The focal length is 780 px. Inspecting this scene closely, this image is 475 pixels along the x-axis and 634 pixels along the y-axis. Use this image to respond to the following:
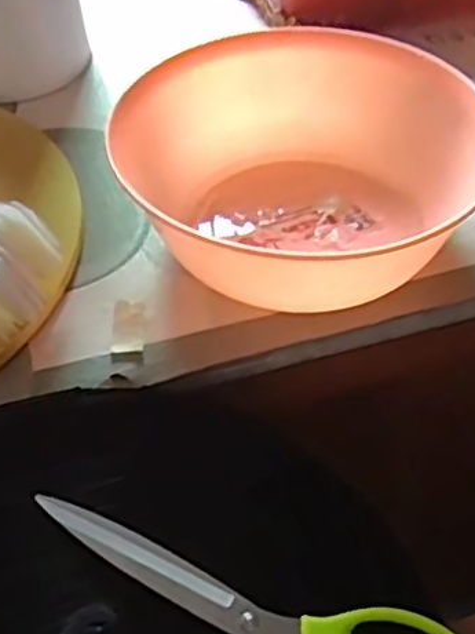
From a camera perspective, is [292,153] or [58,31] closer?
[292,153]

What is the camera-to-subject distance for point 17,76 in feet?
2.272

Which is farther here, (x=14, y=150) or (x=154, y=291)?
(x=14, y=150)

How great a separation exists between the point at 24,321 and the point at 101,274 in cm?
7.8

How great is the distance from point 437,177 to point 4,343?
31.1 cm

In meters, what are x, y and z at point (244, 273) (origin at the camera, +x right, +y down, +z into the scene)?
(0.005, -0.028, 0.507)

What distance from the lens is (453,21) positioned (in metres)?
0.777

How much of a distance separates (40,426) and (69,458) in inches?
0.91

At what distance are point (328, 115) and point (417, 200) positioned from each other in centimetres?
9.1

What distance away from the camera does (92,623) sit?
0.364 meters

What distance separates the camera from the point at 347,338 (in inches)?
19.58

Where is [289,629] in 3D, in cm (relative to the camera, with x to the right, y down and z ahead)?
(2.6, 15.8, 38.7)

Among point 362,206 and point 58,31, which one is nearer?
point 362,206

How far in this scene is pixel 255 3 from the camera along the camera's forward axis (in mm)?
794

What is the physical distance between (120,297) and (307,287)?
0.400 feet

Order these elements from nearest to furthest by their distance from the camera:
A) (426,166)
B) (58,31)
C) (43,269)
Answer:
1. (43,269)
2. (426,166)
3. (58,31)

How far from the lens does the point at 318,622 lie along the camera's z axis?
1.267 feet

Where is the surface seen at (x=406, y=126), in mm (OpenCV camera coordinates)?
(120, -134, 556)

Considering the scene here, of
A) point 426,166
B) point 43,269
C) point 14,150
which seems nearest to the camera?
point 43,269

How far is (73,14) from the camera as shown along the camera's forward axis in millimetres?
704

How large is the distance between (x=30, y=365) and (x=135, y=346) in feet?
0.210

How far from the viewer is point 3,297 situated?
457 mm

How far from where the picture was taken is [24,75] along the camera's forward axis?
69.5 centimetres
